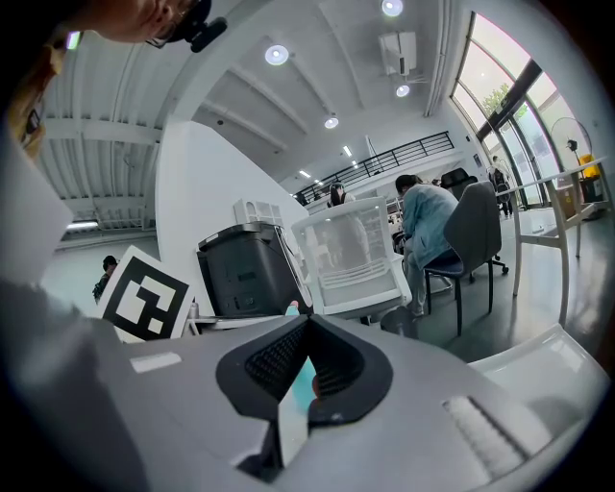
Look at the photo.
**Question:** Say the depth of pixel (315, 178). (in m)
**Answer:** Maybe 6.34 meters.

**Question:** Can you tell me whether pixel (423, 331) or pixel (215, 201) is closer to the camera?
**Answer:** pixel (423, 331)

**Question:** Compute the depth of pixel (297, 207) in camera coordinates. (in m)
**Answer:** Depth: 4.20 meters.

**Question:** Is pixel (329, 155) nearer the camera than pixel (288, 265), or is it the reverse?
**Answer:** Pixel (288, 265) is closer to the camera.

